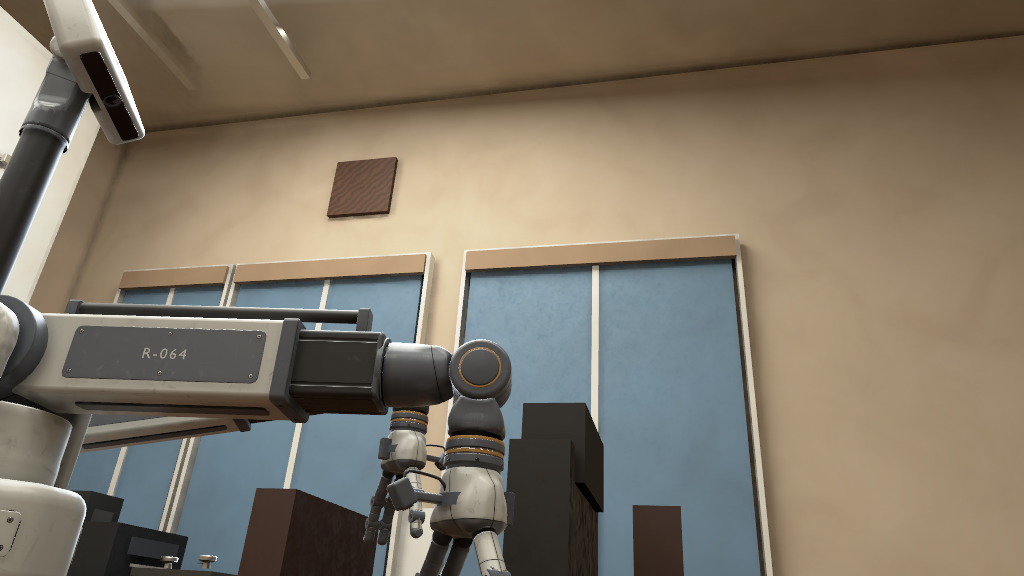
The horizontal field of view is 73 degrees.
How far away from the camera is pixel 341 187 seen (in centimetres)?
378.3

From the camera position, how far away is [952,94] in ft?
10.651

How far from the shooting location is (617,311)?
10.090 feet

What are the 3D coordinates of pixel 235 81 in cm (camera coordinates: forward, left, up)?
(394.4, 157.6, 117.7)

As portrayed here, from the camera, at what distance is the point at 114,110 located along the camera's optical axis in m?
1.047

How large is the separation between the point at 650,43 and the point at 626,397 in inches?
71.73

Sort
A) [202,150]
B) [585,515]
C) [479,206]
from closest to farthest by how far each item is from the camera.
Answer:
[585,515] → [479,206] → [202,150]

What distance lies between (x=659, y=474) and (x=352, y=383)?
2.263 metres

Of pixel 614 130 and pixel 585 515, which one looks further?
pixel 614 130

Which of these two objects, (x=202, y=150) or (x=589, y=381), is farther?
(x=202, y=150)

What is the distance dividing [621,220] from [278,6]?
2003 mm

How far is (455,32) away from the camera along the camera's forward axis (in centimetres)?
352.3

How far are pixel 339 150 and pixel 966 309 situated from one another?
3171 mm

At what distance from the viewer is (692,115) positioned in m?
3.520

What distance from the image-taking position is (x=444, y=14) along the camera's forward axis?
11.230ft

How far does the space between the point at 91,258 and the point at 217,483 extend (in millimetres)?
1755

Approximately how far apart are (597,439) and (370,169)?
8.551 ft

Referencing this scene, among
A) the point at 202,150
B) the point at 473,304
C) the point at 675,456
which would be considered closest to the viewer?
the point at 675,456

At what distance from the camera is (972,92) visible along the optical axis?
3228 millimetres

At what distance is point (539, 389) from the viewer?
117.83 inches

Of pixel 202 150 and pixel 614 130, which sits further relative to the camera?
pixel 202 150

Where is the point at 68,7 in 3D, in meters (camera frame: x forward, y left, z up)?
(0.952, 0.610, 0.386)

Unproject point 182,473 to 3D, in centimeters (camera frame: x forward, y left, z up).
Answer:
(317.0, 150.9, -85.0)
